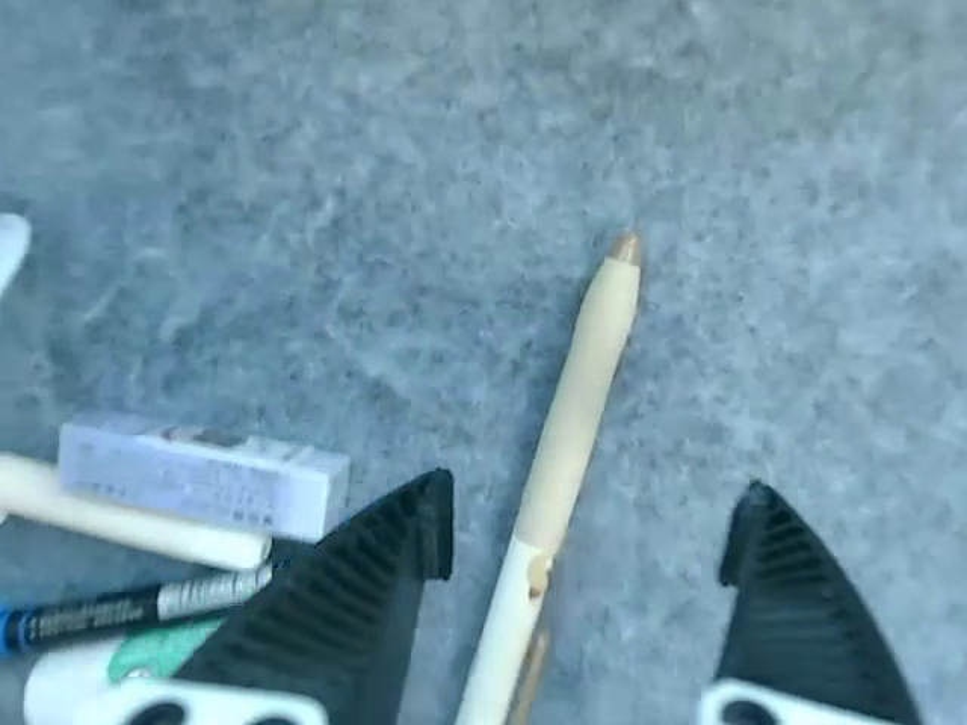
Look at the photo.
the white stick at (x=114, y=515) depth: 15.4 centimeters
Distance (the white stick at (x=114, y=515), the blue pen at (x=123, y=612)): 2.4 centimeters
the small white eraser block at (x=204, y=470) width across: 2.0 centimeters
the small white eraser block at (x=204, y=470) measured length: 6.3 centimeters
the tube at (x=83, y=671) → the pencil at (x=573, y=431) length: 12.7 centimeters
